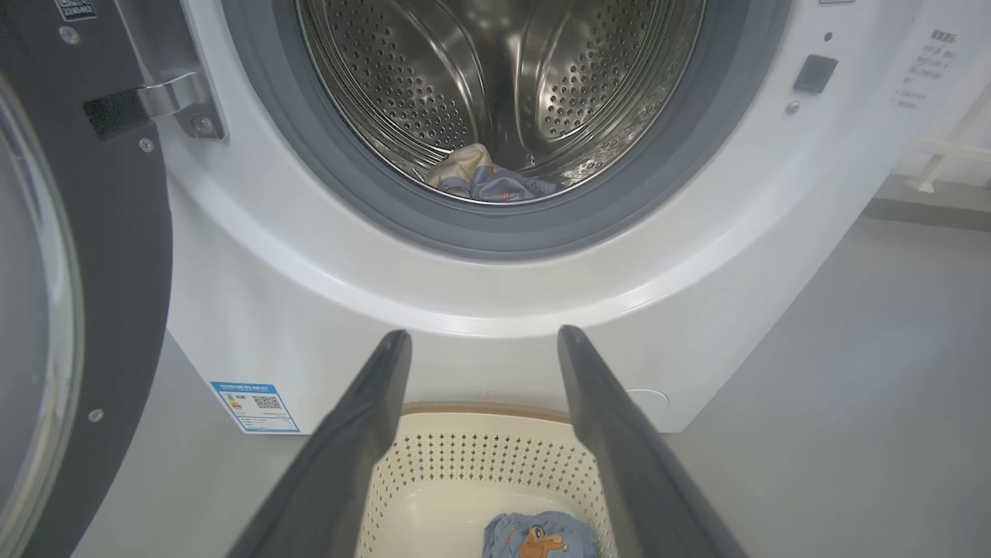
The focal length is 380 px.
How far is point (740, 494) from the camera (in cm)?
46.1
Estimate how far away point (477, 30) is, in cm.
49.8
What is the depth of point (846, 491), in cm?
47.1
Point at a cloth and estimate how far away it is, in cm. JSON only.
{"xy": [545, 535], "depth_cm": 34.5}
